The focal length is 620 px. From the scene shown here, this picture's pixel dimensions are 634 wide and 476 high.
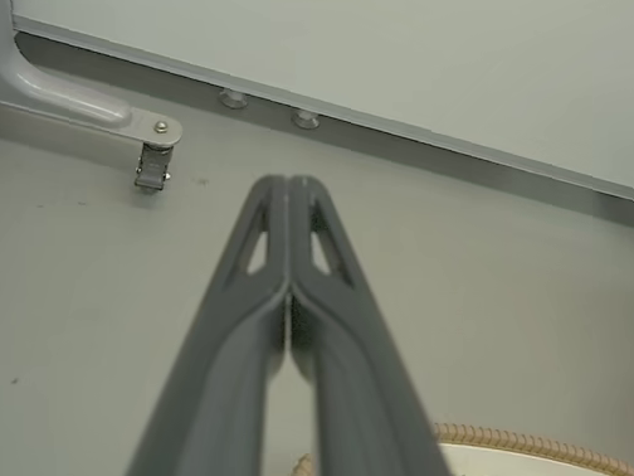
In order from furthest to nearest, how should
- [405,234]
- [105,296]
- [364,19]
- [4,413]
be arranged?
1. [405,234]
2. [364,19]
3. [105,296]
4. [4,413]

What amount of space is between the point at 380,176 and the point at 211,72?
0.243m

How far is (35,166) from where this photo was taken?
0.591 metres

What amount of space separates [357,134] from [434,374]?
33.1cm

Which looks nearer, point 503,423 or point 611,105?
point 503,423

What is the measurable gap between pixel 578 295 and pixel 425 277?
0.197 m

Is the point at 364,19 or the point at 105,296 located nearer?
the point at 105,296

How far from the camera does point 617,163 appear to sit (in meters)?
0.768

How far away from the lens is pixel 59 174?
23.52 inches

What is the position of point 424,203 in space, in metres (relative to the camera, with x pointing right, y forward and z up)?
(0.130, 0.761, 0.044)

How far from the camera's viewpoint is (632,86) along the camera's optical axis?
2.248 ft

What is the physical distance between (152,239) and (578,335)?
1.531 feet

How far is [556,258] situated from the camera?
0.775 metres

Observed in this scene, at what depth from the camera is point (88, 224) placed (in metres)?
0.573

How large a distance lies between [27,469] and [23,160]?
297 millimetres

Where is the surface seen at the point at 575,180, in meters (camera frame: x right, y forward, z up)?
(0.323, 0.795, 0.074)

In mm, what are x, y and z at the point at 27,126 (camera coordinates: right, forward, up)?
(-304, 617, 116)

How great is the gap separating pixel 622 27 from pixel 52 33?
1.960ft

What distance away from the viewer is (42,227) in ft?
1.816

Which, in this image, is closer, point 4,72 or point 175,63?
point 4,72

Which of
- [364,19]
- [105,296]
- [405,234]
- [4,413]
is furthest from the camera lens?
[405,234]

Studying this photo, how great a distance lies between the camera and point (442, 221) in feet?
2.460

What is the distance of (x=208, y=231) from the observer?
620mm
